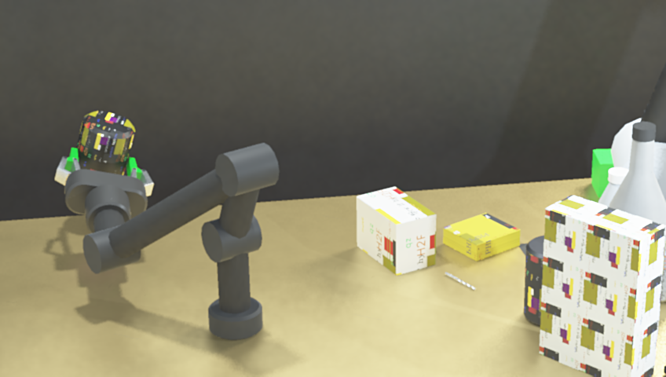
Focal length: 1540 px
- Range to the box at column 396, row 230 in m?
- Roughly 2.23m
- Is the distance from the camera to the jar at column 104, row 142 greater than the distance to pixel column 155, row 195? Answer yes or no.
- No
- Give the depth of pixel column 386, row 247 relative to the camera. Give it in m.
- Roughly 2.27m
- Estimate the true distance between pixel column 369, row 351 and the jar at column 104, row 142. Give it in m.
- Roughly 0.55m
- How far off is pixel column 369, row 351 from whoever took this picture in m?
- Roughly 2.06m
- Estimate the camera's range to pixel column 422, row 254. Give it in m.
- Roughly 2.27m
